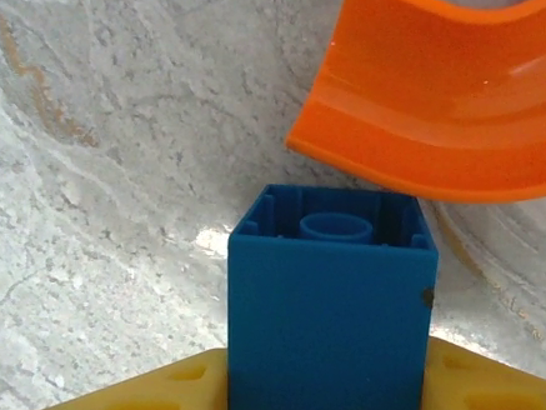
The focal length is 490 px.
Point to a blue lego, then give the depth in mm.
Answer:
(330,320), 76 mm

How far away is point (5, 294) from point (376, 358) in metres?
0.099

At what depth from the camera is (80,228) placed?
11.9 centimetres

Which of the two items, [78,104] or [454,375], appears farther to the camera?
[78,104]

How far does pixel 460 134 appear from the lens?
83 millimetres

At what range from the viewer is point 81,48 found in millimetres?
107

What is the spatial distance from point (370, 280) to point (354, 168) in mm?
21

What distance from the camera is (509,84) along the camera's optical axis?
0.079 metres

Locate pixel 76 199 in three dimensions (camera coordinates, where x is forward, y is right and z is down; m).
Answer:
(0.117, -0.045, -0.001)

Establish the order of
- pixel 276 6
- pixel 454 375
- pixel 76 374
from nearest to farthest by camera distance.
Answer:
1. pixel 454 375
2. pixel 276 6
3. pixel 76 374

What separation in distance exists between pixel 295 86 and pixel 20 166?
0.068m

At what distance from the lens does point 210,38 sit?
0.328 ft

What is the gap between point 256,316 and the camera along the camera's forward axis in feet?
0.257

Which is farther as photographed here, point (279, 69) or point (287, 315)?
point (279, 69)

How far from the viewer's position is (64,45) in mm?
107

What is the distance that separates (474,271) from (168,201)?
0.069m

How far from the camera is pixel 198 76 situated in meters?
0.103

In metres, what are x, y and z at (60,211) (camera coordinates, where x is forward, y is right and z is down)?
(0.119, -0.050, 0.002)
